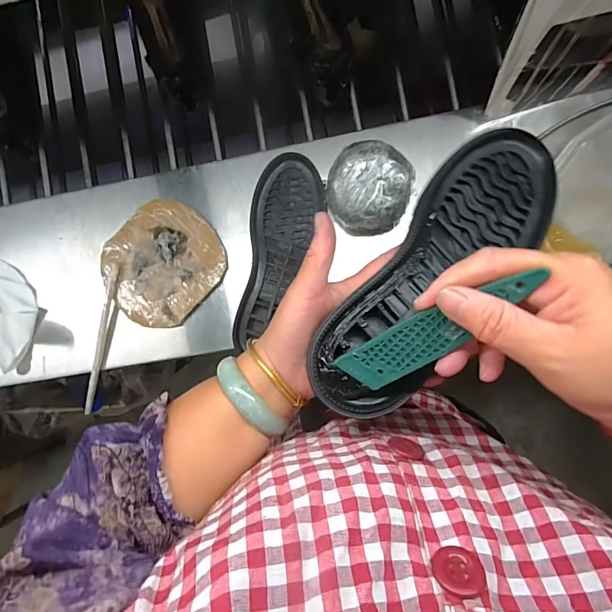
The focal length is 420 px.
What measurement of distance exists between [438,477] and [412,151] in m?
0.410

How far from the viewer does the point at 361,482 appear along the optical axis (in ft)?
0.758

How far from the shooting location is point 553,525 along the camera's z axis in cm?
22.3

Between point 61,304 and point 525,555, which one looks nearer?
point 525,555

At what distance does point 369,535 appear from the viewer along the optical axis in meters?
0.205

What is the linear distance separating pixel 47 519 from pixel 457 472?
0.254m

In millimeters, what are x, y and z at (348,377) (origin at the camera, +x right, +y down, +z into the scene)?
(26, 45, 264)

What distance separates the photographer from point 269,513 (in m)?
0.213

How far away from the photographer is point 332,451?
27.2 centimetres

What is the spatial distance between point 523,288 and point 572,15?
11.69 inches

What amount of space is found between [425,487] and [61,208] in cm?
56.9

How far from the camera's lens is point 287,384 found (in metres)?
0.298

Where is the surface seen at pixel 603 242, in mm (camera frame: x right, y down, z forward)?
(310, -67, 441)

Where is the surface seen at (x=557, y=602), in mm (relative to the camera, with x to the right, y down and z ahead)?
(118, 139, 199)

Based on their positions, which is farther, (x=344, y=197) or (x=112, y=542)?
(x=344, y=197)

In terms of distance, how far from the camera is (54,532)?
243 mm

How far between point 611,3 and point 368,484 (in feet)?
1.354

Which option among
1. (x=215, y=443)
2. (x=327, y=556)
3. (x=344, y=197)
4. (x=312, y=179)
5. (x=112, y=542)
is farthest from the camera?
(x=312, y=179)

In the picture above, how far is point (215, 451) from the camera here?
294 millimetres

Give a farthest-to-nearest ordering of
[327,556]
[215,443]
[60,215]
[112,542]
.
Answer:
[60,215] > [215,443] > [112,542] > [327,556]

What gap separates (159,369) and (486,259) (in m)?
0.850

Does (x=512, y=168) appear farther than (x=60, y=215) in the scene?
No

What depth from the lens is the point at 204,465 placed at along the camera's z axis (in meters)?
0.290
